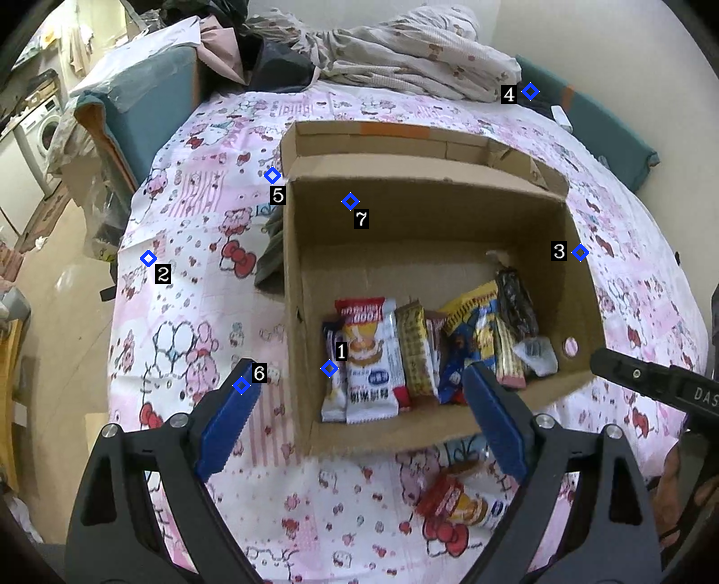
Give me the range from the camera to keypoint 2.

293 millimetres

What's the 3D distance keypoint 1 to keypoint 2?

291 millimetres

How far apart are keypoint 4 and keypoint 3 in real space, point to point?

1188 millimetres

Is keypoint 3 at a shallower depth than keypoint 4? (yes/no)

yes

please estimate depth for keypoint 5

406 millimetres

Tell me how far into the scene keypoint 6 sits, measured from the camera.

92 millimetres

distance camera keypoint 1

229 millimetres

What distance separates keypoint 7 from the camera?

214 millimetres

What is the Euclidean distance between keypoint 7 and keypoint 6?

165 millimetres

